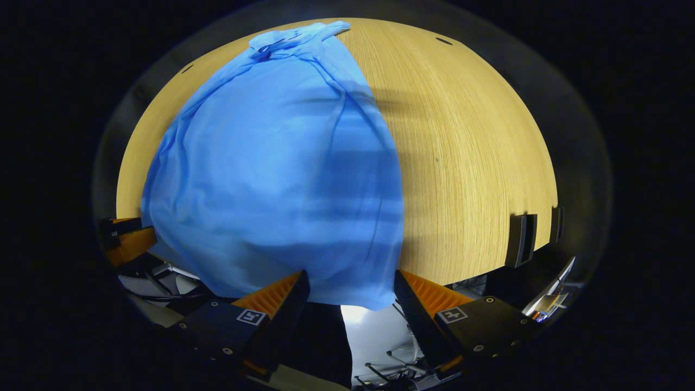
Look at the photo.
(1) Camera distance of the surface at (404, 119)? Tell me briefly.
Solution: Somewhere near 5.9 inches.
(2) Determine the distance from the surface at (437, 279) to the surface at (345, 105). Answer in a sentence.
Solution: That's roughly 8.2 inches.
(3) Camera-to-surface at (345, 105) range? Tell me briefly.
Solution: About 5.6 inches.
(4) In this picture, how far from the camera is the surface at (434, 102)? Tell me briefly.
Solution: Roughly 6.2 inches.
